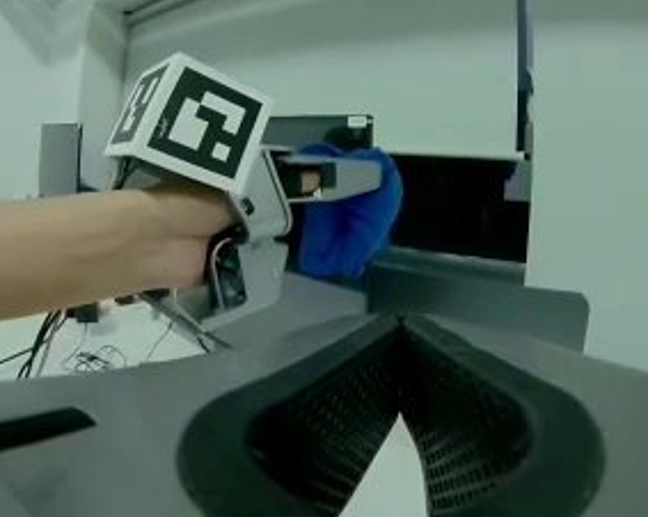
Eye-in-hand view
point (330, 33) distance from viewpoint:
31.6 in
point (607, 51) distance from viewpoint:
17.4 in
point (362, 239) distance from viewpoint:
12.4 in
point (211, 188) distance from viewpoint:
8.5 in
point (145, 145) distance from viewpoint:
7.0 in
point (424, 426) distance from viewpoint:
4.2 in
